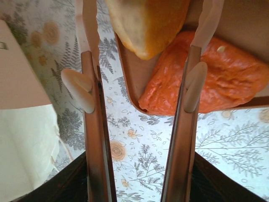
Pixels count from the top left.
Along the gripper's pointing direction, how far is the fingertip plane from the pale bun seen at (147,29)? 11 centimeters
